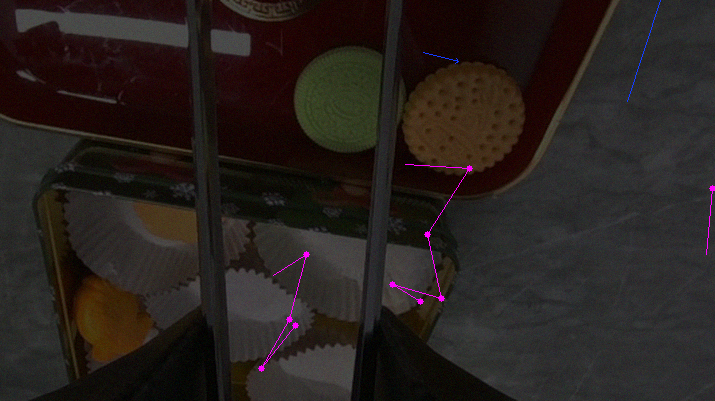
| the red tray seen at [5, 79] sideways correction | left by 122 mm |
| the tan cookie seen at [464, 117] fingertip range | 116 mm |
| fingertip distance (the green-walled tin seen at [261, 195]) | 73 mm |
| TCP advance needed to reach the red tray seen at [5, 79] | 111 mm |
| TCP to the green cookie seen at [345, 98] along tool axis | 101 mm |
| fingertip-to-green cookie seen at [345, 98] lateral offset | right by 18 mm |
